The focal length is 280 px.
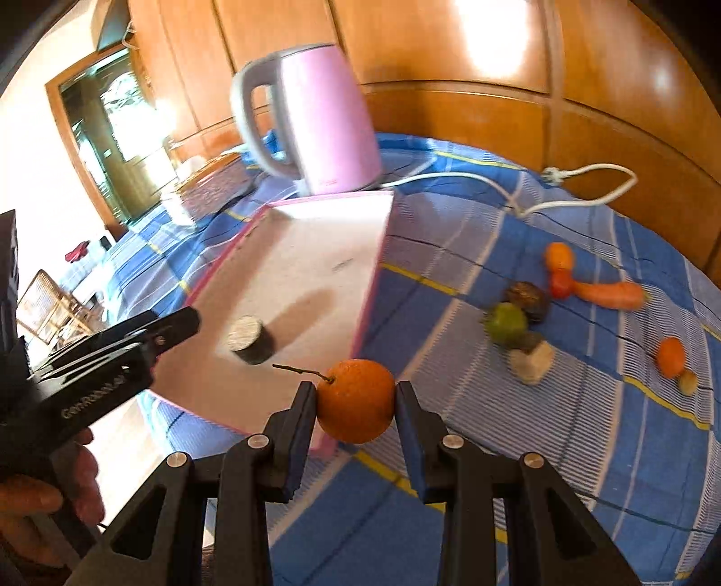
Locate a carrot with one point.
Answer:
(613, 294)

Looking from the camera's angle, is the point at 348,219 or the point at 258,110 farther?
the point at 258,110

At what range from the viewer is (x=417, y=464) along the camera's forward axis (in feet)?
0.24

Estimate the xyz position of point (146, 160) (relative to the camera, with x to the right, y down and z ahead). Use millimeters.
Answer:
(-2887, -2137, 2575)

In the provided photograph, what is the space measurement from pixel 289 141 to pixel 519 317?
336mm

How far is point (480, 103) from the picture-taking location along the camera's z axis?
12.36 inches

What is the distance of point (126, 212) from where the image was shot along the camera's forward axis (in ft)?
8.83

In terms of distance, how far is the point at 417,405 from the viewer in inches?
3.88

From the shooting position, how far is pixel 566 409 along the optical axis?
150mm

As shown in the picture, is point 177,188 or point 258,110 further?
point 258,110

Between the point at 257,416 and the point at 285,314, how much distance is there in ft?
0.32

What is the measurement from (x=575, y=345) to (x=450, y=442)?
0.624 ft

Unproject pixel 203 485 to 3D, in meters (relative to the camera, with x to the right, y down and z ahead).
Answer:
(-0.045, 0.051, 0.061)

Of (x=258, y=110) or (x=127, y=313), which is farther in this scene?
(x=258, y=110)

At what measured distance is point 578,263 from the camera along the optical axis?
8.91 inches

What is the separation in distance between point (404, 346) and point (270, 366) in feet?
0.35

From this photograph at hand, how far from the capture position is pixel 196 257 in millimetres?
360

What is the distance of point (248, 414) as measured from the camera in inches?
7.46

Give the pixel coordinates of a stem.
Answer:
(301, 371)
